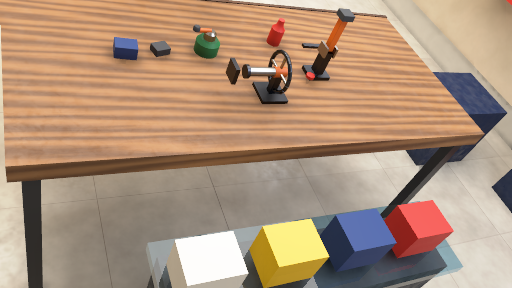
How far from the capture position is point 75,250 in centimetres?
198.8

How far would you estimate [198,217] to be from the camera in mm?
2303

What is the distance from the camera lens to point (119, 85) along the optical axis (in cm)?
153.1

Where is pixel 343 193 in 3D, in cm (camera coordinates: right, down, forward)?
(52.6, 29.7, 274.4)

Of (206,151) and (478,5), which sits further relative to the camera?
(478,5)

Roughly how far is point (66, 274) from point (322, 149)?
118.3 centimetres

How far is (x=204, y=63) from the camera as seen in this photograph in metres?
1.758

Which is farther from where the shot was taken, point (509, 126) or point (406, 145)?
point (509, 126)

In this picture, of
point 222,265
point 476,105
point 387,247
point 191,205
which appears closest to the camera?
point 222,265

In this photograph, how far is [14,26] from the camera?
5.125ft

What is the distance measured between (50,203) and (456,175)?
8.565 ft

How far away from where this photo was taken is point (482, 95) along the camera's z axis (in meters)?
3.066

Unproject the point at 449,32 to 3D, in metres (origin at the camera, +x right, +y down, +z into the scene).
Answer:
(1.747, -1.007, 4.126)

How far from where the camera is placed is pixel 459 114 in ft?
6.912

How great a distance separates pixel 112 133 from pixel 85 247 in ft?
2.809

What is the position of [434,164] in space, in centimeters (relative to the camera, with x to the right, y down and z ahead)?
(86.6, 9.9, 221.6)

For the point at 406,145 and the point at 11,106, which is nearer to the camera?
the point at 11,106

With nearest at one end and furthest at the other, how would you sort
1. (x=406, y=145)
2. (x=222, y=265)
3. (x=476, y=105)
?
(x=222, y=265) → (x=406, y=145) → (x=476, y=105)

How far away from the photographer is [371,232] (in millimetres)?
1540

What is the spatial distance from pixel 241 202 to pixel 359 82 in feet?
2.968

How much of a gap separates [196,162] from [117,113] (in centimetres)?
29.3

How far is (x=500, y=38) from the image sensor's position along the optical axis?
145.51 inches

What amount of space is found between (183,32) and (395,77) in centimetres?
100.5
